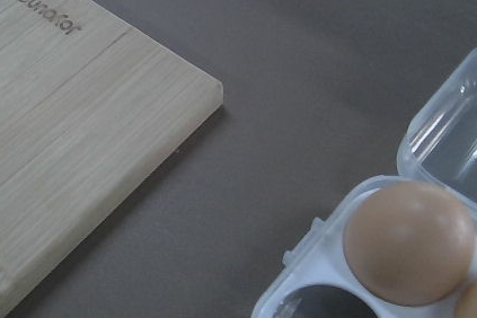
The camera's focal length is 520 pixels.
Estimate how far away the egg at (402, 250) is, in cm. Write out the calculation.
Real size ≈ 4.5 cm
Edge pixels: (366, 287), (456, 197)
Apparent size = sqrt((456 - 366)^2 + (287 - 197)^2) = 127 px
Depth = focal length * real size / apparent size = 520 * 4.5 / 127 = 18.4 cm
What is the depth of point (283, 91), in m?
0.28
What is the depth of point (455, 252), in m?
0.17
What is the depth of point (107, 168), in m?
0.24
